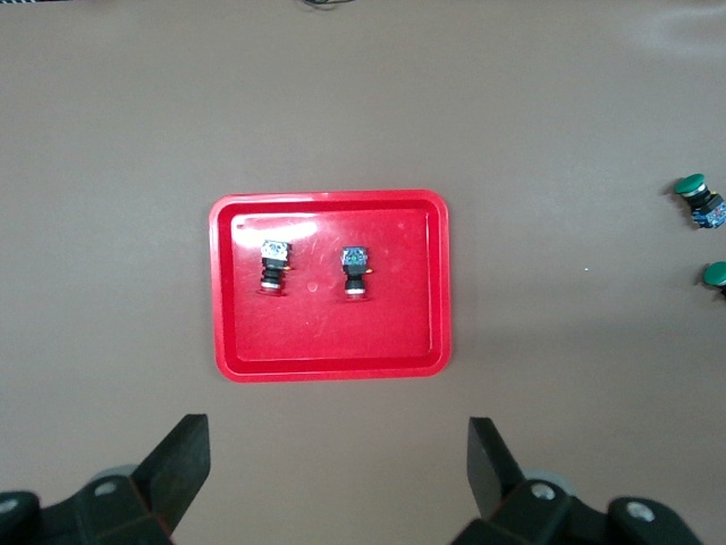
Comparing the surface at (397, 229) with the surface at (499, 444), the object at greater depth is the surface at (397, 229).
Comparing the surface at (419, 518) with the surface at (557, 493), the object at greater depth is the surface at (419, 518).
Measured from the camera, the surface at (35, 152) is sixty-two centimetres away.
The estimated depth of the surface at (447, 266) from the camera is sixty-two centimetres.
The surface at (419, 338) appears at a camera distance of sixty-five centimetres.
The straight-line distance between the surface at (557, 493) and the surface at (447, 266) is fifty-three centimetres.
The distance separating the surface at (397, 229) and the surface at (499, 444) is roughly fifty-three centimetres.
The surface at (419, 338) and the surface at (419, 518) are twenty-eight centimetres apart.
